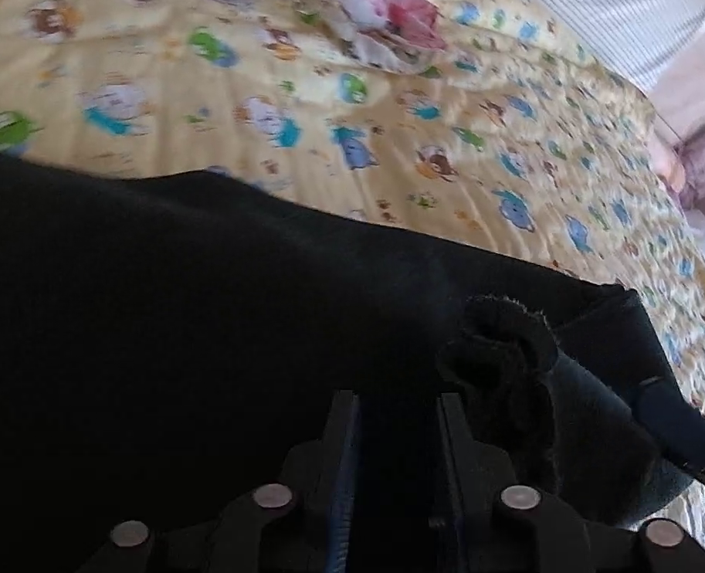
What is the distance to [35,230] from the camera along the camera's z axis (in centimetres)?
11.0

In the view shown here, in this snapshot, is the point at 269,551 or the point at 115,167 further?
the point at 115,167

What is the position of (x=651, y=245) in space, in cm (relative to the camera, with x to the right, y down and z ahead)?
(31.9, -4.4, 43.8)

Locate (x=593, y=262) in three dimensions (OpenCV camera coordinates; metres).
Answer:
(0.177, -0.017, 0.321)

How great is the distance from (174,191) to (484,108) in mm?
280

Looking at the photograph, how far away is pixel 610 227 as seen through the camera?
1.256 feet

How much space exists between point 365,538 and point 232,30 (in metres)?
0.249

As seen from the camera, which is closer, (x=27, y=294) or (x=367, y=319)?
(x=27, y=294)

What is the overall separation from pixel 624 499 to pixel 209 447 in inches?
5.64

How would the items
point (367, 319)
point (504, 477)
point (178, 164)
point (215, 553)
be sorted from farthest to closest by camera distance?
point (178, 164) > point (367, 319) > point (504, 477) > point (215, 553)

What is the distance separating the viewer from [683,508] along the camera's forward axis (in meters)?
0.226

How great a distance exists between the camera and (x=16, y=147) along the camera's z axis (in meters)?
0.141

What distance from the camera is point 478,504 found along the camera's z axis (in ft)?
0.253

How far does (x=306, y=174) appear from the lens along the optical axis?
22.2cm

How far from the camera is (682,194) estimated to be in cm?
136.7

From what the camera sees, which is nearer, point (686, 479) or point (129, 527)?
point (129, 527)

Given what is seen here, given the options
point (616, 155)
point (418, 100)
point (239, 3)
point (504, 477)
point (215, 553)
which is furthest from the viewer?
point (616, 155)

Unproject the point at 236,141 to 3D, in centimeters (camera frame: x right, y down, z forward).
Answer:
(-5.2, -6.4, 20.2)

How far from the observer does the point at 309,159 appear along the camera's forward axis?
0.229 metres

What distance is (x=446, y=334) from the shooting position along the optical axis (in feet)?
0.569

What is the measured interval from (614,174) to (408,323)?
1.391ft

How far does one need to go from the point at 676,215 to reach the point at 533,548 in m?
0.683

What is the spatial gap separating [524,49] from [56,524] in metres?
0.623
